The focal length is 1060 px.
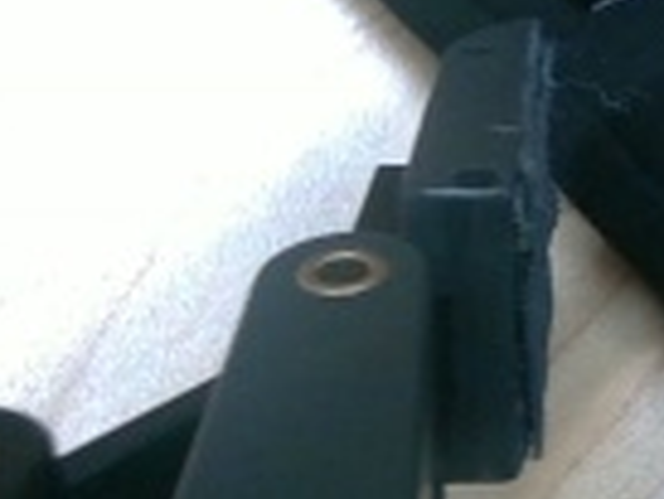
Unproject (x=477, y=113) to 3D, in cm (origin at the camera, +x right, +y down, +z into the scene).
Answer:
(1.2, -1.1, 8.7)

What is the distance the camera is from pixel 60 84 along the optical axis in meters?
0.14

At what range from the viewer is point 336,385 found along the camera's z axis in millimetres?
66

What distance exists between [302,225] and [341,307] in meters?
0.06

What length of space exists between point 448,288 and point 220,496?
0.088ft

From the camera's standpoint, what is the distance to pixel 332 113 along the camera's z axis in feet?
0.43

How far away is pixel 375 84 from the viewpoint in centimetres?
13.3

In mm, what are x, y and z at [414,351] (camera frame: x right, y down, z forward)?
(5, 6, 68)

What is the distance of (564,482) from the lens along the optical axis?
11.9cm

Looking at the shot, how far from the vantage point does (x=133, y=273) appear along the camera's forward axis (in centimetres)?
12.9

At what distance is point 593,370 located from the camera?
122 millimetres

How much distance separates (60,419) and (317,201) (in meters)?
0.04

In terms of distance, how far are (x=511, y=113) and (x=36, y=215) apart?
0.216 feet

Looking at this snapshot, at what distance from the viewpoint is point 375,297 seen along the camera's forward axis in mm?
73

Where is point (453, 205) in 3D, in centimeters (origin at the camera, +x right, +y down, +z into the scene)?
(0.9, -0.3, 7.7)

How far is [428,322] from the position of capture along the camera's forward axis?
0.07 metres
